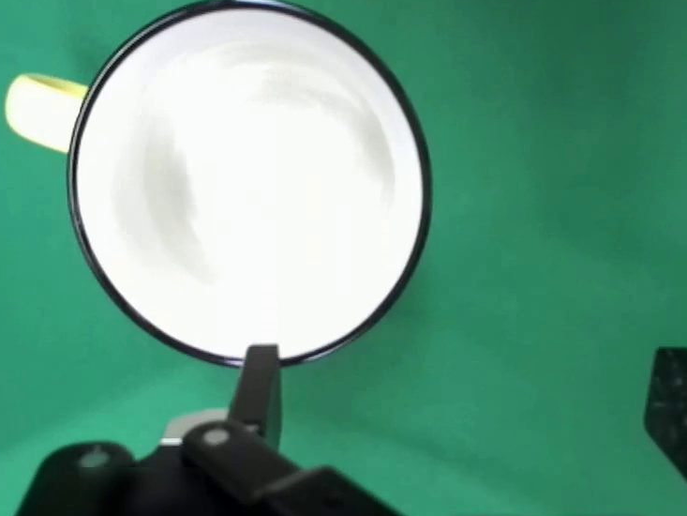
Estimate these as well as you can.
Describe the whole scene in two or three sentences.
A white enamel-style mug with a dark rim and a pale yellow handle sits on a green surface, seen from above. Black gripper parts show at the bottom left and at the right edge of the view. The inside of the mug is brightly lit, and there is nothing plain to see in it.
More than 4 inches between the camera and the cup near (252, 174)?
yes
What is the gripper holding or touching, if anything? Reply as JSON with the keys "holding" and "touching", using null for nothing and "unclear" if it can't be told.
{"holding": null, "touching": "unclear"}
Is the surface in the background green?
Yes, it's green.
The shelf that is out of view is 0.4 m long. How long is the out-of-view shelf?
0.4 m
